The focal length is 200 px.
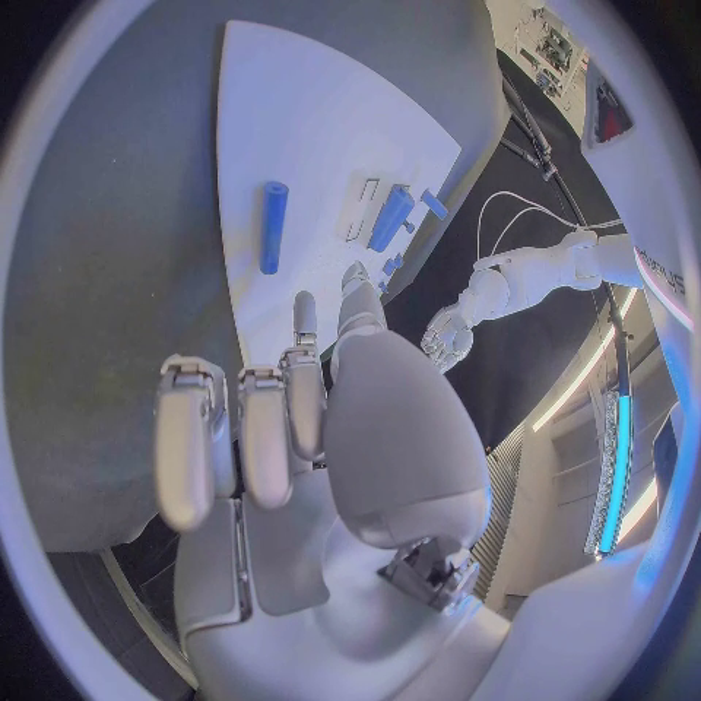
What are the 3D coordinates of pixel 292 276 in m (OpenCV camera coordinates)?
(-0.047, -0.054, 0.174)

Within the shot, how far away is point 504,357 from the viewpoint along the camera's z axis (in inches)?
31.85

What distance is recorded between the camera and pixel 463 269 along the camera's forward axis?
0.657 meters

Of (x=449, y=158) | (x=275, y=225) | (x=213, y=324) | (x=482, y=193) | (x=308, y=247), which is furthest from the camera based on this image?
(x=482, y=193)

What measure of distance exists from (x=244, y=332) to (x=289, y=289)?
0.054 metres

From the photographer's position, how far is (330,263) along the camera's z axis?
211mm

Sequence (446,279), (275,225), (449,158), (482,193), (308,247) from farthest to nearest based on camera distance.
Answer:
(446,279), (482,193), (449,158), (308,247), (275,225)

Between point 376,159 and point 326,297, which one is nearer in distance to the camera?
point 376,159

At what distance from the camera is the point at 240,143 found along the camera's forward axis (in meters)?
0.066

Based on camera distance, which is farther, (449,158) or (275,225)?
(449,158)

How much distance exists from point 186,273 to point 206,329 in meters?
0.049

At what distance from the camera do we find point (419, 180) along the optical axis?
0.220 m

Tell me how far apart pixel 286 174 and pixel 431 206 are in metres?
0.233

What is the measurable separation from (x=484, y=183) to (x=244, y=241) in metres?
0.786

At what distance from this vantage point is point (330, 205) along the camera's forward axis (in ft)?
0.476

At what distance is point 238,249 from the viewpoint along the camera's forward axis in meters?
0.109

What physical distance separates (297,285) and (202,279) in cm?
9.8

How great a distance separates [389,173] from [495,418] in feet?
4.020

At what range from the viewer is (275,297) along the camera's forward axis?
0.573 ft

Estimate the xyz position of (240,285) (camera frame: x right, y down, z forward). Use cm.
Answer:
(-7.6, -3.8, 12.9)

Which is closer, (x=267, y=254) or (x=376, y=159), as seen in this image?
(x=267, y=254)

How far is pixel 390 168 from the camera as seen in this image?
0.163 meters

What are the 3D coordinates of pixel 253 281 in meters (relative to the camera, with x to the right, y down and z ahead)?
(-0.069, -0.042, 0.138)
